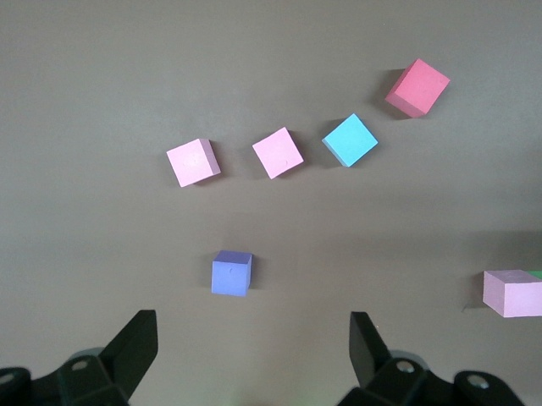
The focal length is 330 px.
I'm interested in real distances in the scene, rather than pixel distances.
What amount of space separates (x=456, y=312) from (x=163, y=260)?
0.559 m

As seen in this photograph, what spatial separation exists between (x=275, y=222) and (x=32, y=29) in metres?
0.549

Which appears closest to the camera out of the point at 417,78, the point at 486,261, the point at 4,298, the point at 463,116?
the point at 417,78

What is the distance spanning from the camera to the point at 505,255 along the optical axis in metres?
0.581

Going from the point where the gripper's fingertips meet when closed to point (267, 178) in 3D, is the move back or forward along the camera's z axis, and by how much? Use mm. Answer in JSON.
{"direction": "forward", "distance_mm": 426}

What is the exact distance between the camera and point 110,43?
22.48 inches

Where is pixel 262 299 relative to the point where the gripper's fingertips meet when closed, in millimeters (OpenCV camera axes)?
(-12, 115, 463)

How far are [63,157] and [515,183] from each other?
2.664 feet

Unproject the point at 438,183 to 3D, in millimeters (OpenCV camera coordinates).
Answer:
(287, -41, 569)

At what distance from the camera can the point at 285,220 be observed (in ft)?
1.968

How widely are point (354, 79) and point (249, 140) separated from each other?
0.207 metres

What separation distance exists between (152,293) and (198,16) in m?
0.513

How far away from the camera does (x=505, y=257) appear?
582mm

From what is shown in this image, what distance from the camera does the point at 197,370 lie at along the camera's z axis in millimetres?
662

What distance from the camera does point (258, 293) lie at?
2.055ft

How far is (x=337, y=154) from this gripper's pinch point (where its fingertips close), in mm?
397

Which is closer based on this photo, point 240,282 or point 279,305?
point 240,282

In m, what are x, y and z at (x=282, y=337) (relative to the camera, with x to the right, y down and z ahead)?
(0.017, 0.256, 0.637)

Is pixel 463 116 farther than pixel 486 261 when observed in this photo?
No

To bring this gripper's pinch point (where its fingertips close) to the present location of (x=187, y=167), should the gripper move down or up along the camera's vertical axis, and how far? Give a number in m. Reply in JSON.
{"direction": "up", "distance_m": 0.126}

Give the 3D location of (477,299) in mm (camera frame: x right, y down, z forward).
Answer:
(374, 171, 598)

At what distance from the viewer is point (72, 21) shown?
1.868 feet

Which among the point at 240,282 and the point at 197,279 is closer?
the point at 240,282

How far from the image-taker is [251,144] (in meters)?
0.583

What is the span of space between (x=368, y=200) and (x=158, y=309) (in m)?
0.455

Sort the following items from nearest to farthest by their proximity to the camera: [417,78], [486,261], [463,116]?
[417,78] → [463,116] → [486,261]

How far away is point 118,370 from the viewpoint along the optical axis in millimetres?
116
